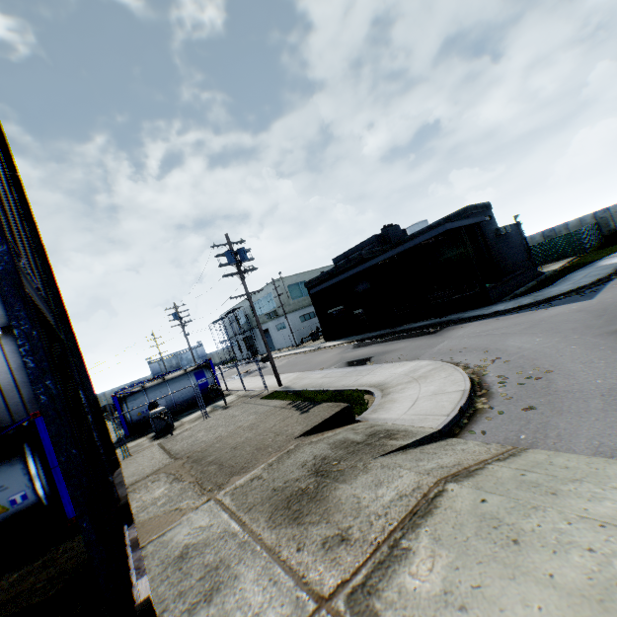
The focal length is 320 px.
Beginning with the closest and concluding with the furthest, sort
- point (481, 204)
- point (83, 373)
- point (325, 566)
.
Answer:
point (325, 566) → point (83, 373) → point (481, 204)

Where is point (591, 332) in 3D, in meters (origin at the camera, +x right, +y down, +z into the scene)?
(9.12, 0.77, 10.11)

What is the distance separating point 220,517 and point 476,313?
61.0 ft

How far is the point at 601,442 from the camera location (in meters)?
5.19

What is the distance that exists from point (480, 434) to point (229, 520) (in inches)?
208

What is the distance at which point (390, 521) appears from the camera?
4.18 meters

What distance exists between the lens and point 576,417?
610 cm

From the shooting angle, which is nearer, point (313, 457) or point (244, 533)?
point (244, 533)

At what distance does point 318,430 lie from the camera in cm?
886

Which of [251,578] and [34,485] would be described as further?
[34,485]

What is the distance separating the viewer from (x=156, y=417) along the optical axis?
18.3 meters

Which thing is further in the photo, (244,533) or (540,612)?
(244,533)

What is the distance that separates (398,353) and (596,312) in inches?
330

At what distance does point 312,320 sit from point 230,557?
42.6 m

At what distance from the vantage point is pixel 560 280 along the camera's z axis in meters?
20.1

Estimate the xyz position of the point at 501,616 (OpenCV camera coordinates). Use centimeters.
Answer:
(162, 258, 265)

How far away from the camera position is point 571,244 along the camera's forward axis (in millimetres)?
30716

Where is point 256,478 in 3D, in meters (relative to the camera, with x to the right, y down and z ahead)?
(-1.13, 3.71, 6.92)

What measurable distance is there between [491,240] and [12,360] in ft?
94.5

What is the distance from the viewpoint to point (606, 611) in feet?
7.96

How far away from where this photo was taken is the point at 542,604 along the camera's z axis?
2.63 m

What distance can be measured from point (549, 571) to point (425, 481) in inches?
75.7

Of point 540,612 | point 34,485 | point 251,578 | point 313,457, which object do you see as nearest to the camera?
point 540,612
